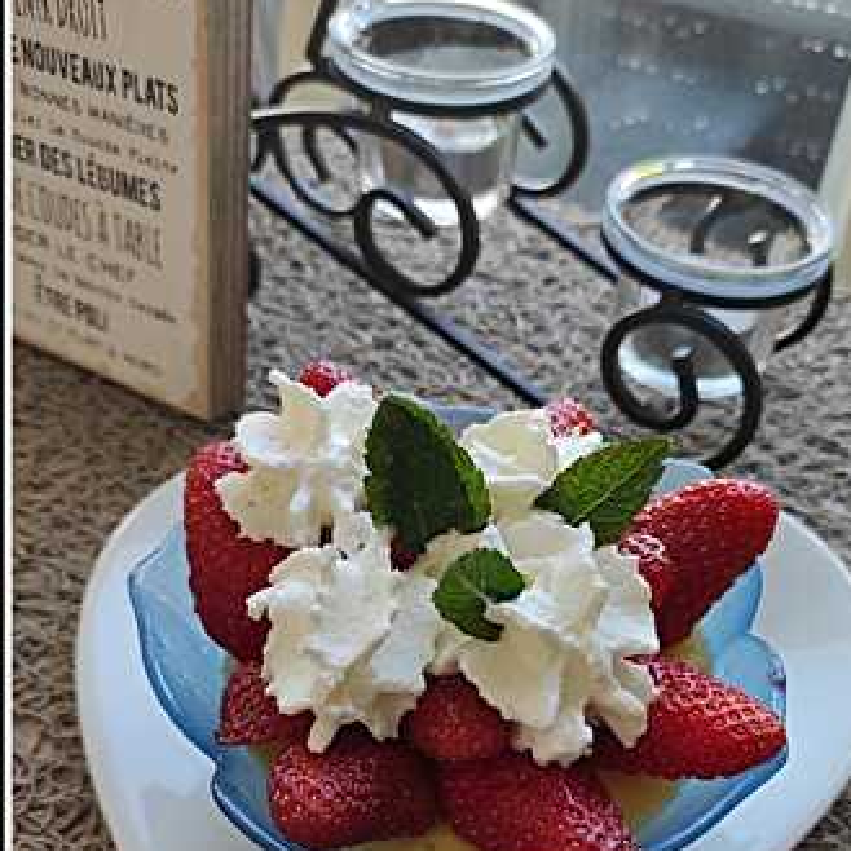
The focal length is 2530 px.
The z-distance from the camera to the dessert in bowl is 21.8in.
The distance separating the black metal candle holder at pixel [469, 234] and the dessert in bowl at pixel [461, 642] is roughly 8.2in.
